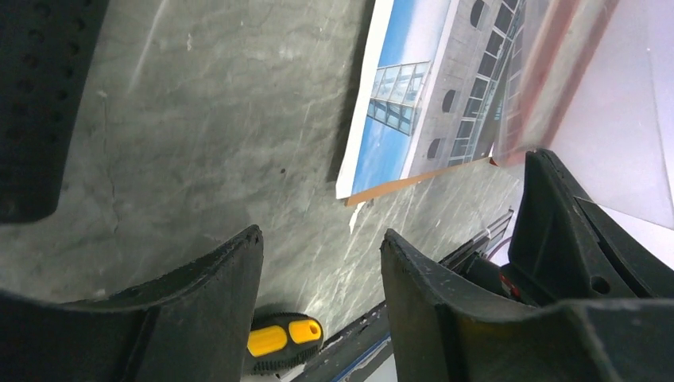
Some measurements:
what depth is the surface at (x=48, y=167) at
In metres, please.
About 0.079 metres.
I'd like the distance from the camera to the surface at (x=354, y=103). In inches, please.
About 7.1 inches.
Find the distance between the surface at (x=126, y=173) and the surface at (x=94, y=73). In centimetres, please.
About 3.1 centimetres.
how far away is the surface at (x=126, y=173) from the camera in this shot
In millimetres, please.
About 108 millimetres.
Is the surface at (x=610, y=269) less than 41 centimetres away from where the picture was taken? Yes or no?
Yes.
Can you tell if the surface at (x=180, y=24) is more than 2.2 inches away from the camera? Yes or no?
Yes.
